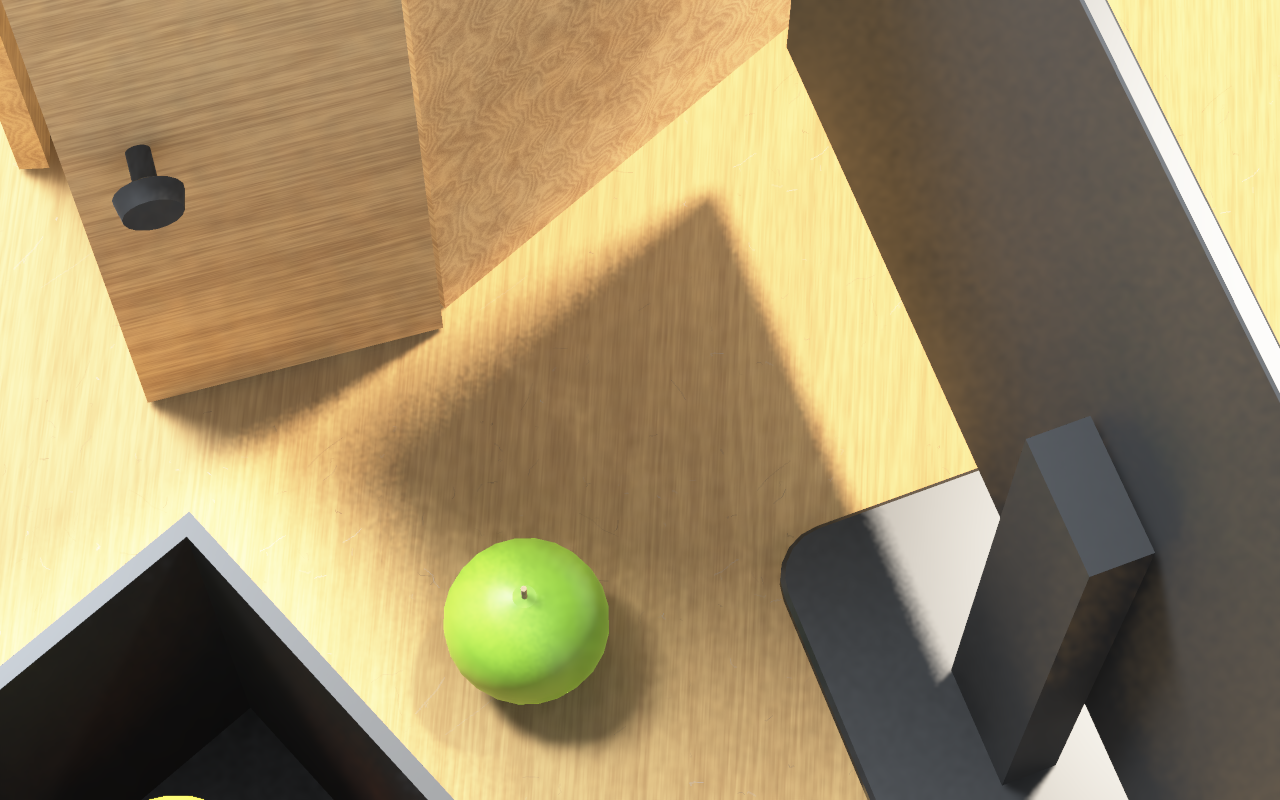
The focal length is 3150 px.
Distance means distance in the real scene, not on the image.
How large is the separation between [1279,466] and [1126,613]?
0.220 m

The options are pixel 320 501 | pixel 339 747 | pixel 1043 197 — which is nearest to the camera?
pixel 1043 197

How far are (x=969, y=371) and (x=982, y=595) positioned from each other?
0.295ft

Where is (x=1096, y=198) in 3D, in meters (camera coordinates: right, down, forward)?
(0.149, -0.066, 1.029)

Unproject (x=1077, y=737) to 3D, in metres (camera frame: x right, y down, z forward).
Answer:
(0.187, 0.144, 1.350)

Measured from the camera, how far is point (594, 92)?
137.7 cm

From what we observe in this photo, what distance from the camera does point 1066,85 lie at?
1.019m

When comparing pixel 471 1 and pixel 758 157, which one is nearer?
pixel 471 1

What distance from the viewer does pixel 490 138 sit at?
133.0cm

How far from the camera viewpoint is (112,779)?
1.298 meters

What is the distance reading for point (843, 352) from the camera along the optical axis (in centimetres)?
142.9

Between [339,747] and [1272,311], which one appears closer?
[339,747]

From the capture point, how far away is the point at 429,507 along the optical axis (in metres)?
1.399

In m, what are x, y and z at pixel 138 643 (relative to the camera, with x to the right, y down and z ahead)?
(-0.192, 0.093, 1.205)

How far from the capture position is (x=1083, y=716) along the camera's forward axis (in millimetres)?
1354

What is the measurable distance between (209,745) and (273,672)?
145mm

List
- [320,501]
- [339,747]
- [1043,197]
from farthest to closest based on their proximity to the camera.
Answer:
[320,501] > [339,747] > [1043,197]

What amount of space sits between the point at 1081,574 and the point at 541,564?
0.296 meters

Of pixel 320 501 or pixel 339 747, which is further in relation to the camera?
pixel 320 501

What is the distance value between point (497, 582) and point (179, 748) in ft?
0.501

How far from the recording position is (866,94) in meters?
1.274

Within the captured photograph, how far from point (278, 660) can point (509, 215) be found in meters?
0.296

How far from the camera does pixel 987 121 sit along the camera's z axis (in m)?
1.120
